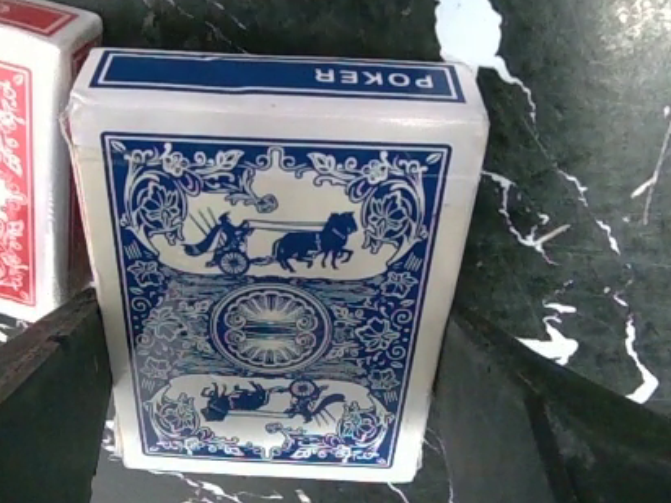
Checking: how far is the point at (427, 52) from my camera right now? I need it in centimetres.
Approx. 12.1 cm.

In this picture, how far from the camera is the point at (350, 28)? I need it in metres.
Approx. 0.120 m.

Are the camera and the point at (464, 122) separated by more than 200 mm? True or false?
False.

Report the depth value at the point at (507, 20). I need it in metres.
Approx. 0.116 m.

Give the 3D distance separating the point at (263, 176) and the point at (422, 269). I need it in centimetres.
Approx. 3.3 cm.

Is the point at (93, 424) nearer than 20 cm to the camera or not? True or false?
True.

